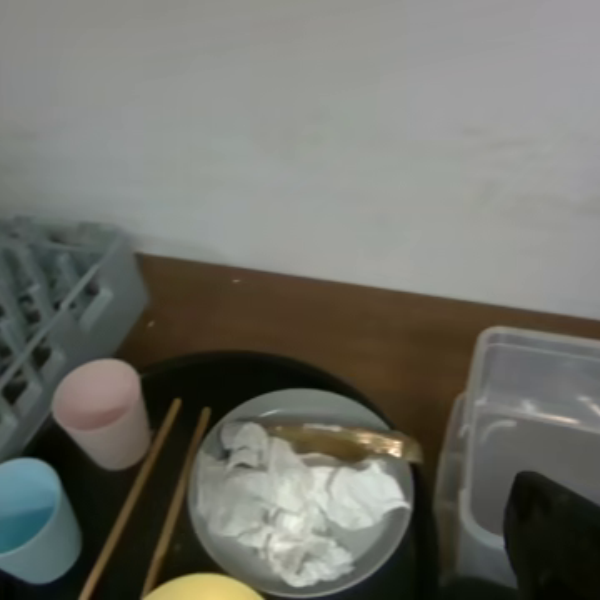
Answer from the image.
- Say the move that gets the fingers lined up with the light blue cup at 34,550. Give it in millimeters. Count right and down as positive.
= (-152, 251)
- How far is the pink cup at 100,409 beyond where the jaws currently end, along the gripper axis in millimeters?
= 330
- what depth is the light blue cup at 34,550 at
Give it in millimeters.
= 383
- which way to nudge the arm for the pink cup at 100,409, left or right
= left
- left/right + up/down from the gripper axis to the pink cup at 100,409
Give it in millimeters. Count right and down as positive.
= (-133, 222)
